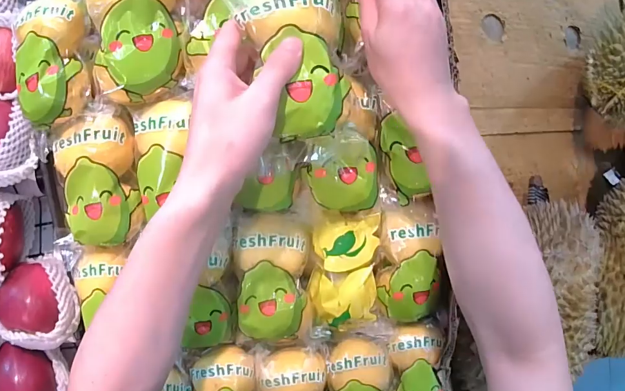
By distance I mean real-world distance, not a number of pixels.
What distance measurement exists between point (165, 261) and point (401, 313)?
0.244 metres

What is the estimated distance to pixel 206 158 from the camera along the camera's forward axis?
242 millimetres

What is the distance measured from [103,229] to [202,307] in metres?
0.115

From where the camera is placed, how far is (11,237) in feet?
1.050

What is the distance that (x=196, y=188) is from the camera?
0.799 ft

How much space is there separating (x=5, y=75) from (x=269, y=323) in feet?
1.196

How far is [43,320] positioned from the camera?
1.019 ft

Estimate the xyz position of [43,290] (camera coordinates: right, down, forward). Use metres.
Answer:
(-0.265, 0.090, 0.319)

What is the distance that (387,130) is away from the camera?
1.138 feet

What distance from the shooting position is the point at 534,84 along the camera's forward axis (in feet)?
1.569

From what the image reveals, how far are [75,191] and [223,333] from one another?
196 millimetres

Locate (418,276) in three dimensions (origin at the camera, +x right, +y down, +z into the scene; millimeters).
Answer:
(104, 76, 372)

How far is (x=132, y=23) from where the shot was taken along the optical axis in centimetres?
28.2

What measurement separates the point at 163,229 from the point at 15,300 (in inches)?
8.85

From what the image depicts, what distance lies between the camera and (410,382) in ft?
1.239

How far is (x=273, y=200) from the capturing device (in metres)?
0.363

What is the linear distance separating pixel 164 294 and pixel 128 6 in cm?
23.1

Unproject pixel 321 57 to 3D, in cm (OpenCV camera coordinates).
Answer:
(0.8, -9.5, 26.2)
